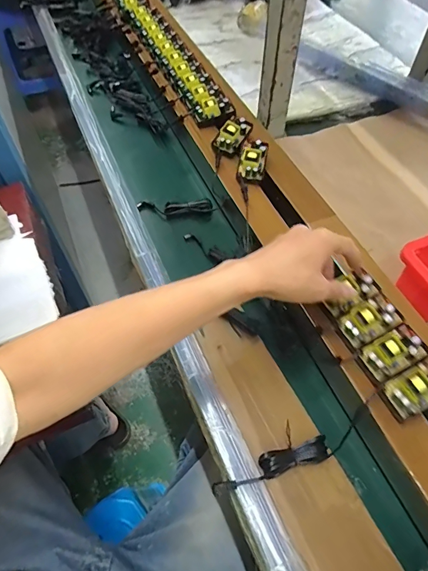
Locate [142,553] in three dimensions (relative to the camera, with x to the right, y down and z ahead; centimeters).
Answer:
(-9.8, 36.8, 53.8)

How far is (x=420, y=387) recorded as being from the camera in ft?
1.301

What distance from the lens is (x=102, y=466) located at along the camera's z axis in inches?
42.51

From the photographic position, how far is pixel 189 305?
0.352m

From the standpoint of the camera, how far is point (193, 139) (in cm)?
66.9

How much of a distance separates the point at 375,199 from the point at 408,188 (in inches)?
2.28

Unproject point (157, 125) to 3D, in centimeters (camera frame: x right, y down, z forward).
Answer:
(-10.4, -29.6, 72.6)

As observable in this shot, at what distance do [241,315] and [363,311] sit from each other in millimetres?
148

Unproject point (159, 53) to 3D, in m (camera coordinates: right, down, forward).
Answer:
(-0.107, -0.455, 0.767)

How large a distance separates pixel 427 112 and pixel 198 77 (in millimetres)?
441

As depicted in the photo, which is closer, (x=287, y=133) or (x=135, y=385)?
(x=287, y=133)

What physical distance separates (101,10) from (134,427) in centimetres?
108.7

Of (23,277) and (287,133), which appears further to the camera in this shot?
(287,133)

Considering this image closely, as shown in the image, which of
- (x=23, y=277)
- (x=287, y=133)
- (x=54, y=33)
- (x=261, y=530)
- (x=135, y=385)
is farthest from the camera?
(x=135, y=385)

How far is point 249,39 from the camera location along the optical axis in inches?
36.63

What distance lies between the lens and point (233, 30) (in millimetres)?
946

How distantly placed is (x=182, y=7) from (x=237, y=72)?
0.342m

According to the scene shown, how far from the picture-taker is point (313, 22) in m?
0.971

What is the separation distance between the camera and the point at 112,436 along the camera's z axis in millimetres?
1111

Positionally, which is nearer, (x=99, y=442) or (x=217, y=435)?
(x=217, y=435)

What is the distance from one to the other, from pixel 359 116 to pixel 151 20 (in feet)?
1.558

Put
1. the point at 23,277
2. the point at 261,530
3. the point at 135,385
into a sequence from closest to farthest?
the point at 261,530, the point at 23,277, the point at 135,385

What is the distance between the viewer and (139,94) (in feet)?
2.552
